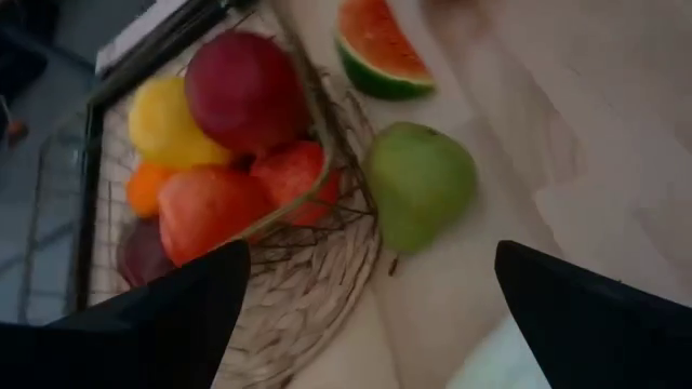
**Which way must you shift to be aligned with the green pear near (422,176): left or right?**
Looks like right.

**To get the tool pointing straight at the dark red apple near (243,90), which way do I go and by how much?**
Move 0.073 metres to the left and 0.045 metres up.

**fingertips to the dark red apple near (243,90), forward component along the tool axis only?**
Roughly 0.120 metres.

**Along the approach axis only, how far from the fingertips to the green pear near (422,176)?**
Around 0.130 metres to go.

